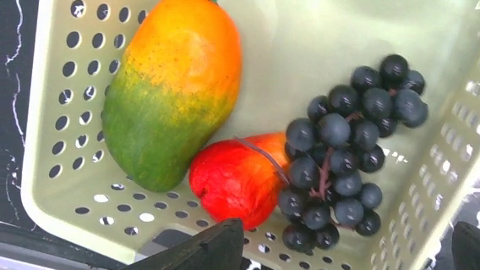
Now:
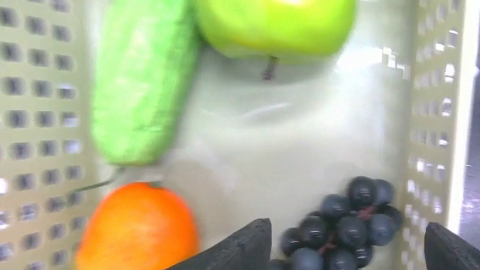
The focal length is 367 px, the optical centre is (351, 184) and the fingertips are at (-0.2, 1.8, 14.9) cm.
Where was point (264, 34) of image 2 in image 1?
out of view
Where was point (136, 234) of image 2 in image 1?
[186, 38]
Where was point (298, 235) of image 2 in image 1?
[328, 102]
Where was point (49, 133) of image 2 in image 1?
out of view
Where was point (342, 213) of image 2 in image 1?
[372, 86]
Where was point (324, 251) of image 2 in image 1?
[351, 119]
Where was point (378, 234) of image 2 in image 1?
[403, 108]
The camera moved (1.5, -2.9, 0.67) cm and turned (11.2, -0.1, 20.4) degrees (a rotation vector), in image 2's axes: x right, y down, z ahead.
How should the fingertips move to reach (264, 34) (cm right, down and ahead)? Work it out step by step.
In image 1: out of view, so can't triangulate
Depth ~ 15.5 cm
Right of the camera = (x - centre x) * depth / focal length = (264 - 351) * 15.5 / 367 = -3.7 cm
Down from the camera = (y - centre y) * depth / focal length = (34 - 184) * 15.5 / 367 = -6.3 cm
From the fingertips = (right, down, depth) - fingertips = (-3.7, -6.3, 15.5) - (-0.2, 1.8, 14.9) = (-3.5, -8.1, 0.6) cm
Between the fingers? no
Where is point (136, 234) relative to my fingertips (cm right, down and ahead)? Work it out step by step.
In image 1: (186, 38)
Lens distortion: small
Corrected for the turn = (186, 38) rotated by (-11.2, 0.1, -20.4) degrees = (167, 177)
Parallax in y = 177 - 234 = -57 px
Pixels from centre = 177 - 184 = -7 px
Depth = (focal length * move down - pixels from centre * move ahead) / parallax = (367 * (-2.9) - (-7) * 0.67) / (-57) = (-1064.3 - (-4.69)) / (-57) = -1059.61 / (-57) = 18.6 cm
Right of the camera = (x - centre x) * depth / focal length = (136 - 351) * 18.6 / 367 = -10.9 cm
Down from the camera = (y - centre y) * depth / focal length = (234 - 184) * 18.6 / 367 = 2.5 cm
From the fingertips = (right, down, depth) - fingertips = (-10.9, 2.5, 18.6) - (-0.2, 1.8, 14.9) = (-10.7, 0.7, 3.7) cm
Between the fingers? no
